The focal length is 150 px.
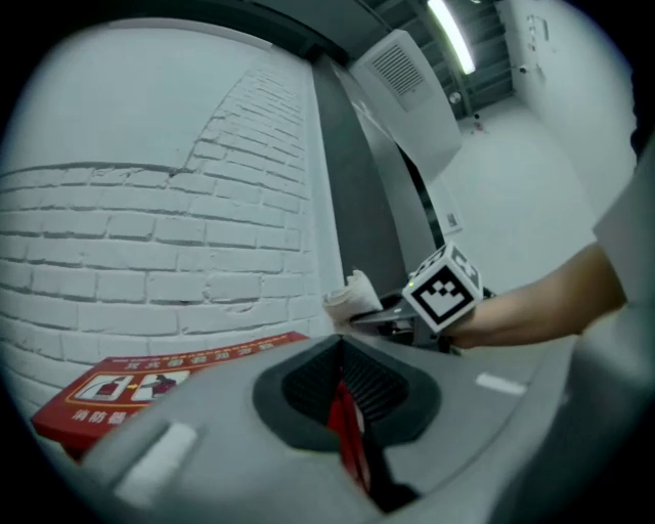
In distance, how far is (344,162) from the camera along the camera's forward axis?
0.49 m

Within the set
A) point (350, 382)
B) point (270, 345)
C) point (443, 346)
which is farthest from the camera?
point (270, 345)

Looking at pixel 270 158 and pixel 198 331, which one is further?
pixel 270 158

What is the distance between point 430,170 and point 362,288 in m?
3.40

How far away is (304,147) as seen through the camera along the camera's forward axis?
1.830 ft

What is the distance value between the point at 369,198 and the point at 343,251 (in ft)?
0.57

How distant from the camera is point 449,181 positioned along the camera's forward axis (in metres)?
2.21

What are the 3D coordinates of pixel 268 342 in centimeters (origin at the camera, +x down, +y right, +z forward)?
(14.6, -11.3, 24.1)

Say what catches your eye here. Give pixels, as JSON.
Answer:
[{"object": "box", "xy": [144, 381]}]

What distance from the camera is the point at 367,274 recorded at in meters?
0.40

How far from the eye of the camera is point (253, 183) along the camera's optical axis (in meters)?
0.38

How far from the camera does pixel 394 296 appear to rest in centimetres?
24.7

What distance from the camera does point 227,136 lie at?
0.35 m

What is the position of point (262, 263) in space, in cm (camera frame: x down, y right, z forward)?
(1.0, -17.1, 35.6)

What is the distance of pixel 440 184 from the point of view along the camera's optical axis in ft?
7.69

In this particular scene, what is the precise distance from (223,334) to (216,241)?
202 mm

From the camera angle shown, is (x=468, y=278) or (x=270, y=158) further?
(x=270, y=158)

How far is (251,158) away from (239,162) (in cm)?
4.3
